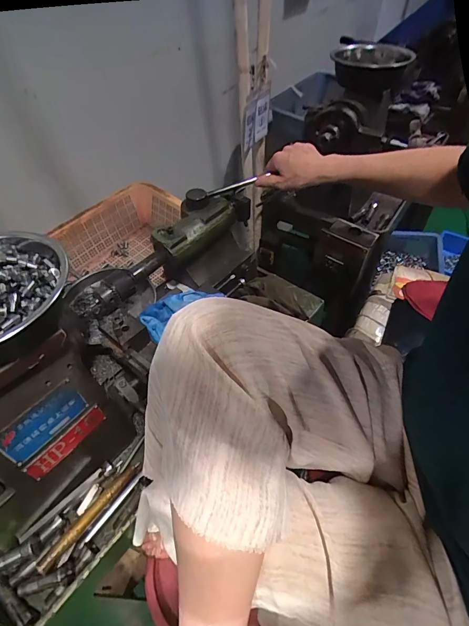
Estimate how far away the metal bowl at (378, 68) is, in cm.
80.8
